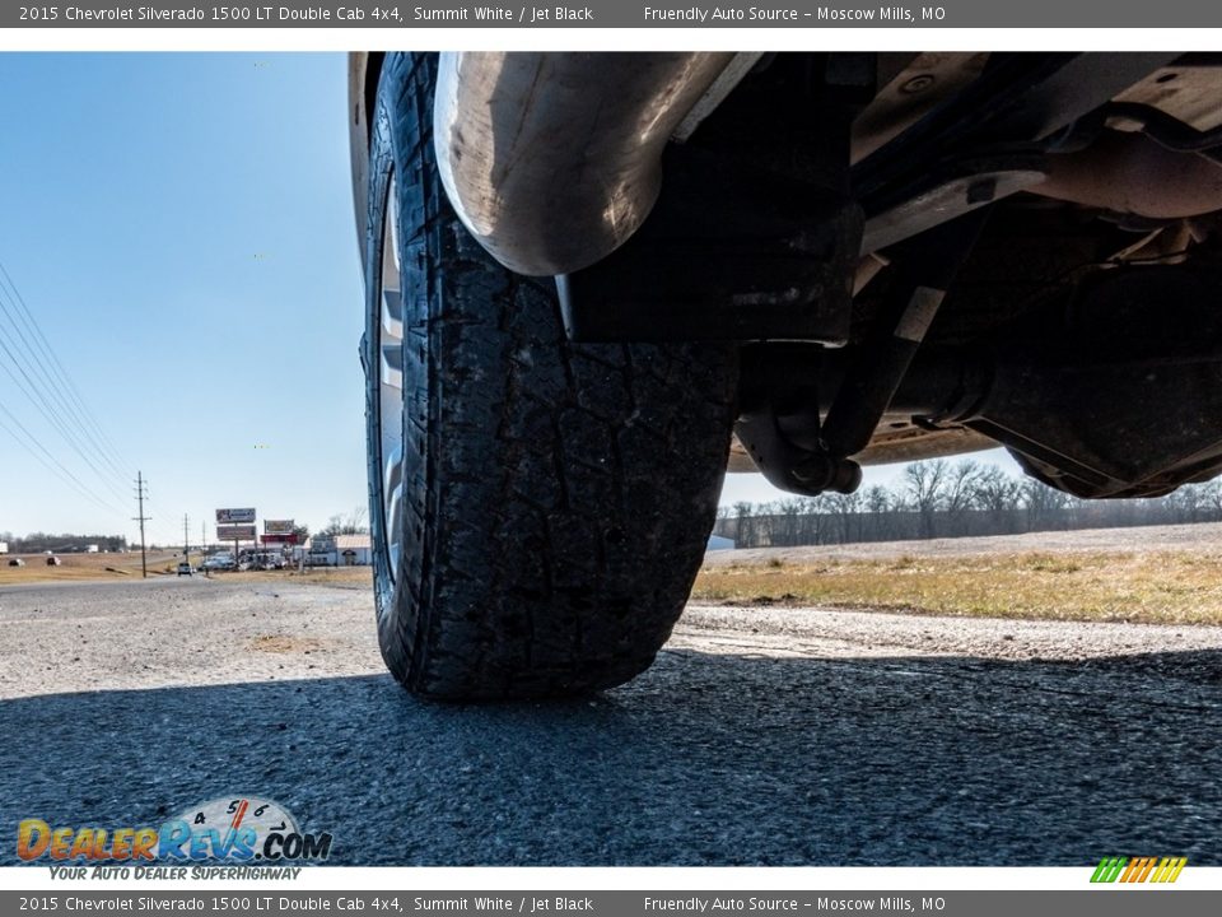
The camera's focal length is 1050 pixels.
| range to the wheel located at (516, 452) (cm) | 95 |
